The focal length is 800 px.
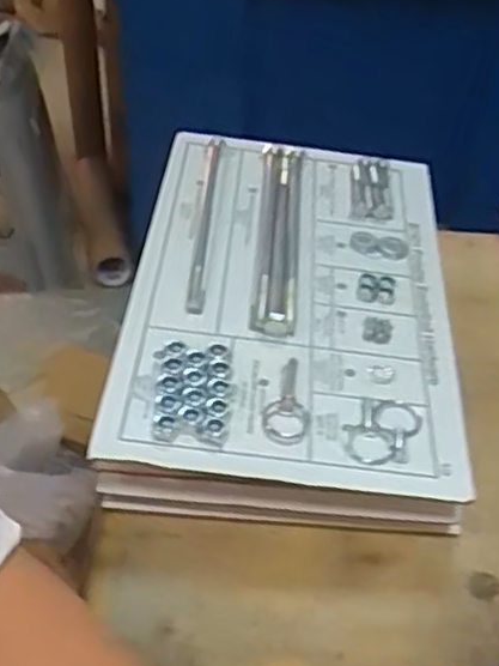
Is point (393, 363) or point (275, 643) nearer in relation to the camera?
point (275, 643)

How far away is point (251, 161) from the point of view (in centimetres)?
71.9

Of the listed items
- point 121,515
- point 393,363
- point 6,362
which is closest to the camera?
point 121,515

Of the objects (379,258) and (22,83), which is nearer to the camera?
(379,258)

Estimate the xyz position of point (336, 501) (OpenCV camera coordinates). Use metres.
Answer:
(0.053, 0.102, 0.479)

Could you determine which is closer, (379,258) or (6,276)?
(379,258)

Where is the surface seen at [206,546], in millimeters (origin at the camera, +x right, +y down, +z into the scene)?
(-26, 131, 480)

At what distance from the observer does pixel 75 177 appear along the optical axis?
6.980ft

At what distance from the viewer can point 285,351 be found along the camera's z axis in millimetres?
537

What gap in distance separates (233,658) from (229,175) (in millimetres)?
423

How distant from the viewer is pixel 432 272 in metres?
0.622

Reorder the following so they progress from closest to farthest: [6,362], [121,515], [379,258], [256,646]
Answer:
[256,646] < [121,515] < [379,258] < [6,362]

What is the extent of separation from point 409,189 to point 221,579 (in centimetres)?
39.4

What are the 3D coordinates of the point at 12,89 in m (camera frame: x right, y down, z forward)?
(-0.469, -0.477, 1.626)

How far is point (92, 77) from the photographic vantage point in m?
2.119

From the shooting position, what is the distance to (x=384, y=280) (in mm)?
606

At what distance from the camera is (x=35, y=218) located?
1.661 meters

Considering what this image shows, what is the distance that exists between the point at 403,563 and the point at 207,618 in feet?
0.412

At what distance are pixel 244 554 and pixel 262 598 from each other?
1.27 inches

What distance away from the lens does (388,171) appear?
719mm

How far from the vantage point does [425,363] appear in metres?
0.547

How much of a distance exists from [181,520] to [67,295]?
1362 millimetres

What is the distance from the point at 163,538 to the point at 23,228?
4.367 ft
